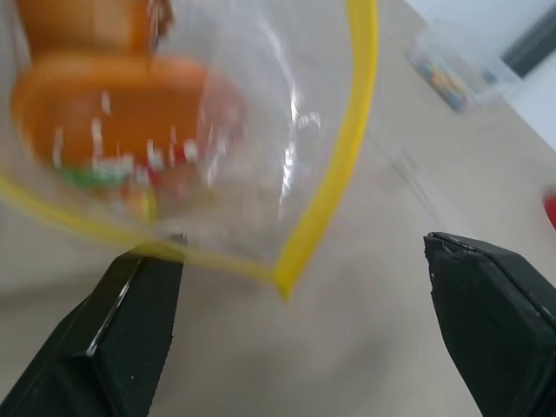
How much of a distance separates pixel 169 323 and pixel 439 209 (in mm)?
197

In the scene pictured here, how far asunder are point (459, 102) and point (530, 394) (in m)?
0.37

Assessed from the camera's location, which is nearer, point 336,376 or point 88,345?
point 88,345

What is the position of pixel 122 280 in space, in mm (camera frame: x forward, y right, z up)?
(69, -31, -14)

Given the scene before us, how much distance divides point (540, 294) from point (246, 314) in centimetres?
7.6

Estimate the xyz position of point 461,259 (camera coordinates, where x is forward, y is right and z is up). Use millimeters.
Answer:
(77, 43, -11)

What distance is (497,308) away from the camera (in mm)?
66

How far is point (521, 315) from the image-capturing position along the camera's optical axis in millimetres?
61

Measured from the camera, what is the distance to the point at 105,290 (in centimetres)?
6.7

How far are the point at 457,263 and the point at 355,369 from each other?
62 mm

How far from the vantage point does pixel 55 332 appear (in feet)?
0.20

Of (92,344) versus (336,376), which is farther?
(336,376)

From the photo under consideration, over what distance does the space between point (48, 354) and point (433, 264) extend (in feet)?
0.29

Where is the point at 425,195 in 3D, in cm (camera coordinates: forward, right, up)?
(22.8, 10.1, 0.9)

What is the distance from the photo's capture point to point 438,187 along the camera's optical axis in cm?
24.5

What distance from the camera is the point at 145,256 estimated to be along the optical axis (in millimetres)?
75

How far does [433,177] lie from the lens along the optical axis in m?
0.25

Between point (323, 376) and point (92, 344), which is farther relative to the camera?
point (323, 376)

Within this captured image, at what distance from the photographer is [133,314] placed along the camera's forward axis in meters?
0.07

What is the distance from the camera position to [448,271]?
8.3 centimetres

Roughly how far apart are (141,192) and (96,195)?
0.047 feet
